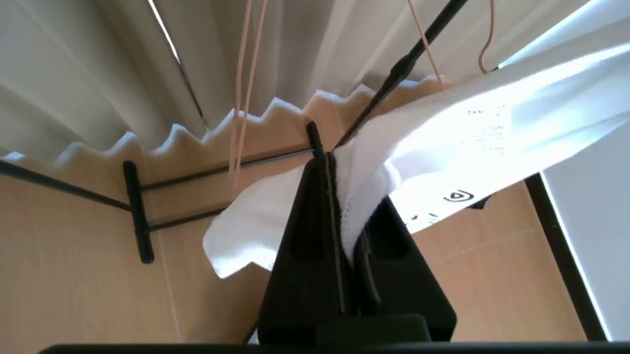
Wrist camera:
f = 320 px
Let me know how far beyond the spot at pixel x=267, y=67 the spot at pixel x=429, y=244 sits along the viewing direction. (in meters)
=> 0.36
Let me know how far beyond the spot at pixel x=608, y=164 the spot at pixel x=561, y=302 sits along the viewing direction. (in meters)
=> 0.23
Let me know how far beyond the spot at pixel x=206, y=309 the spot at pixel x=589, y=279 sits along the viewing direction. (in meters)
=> 0.21
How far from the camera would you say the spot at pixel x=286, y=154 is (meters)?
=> 1.38
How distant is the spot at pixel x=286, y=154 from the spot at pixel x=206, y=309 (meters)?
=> 0.67
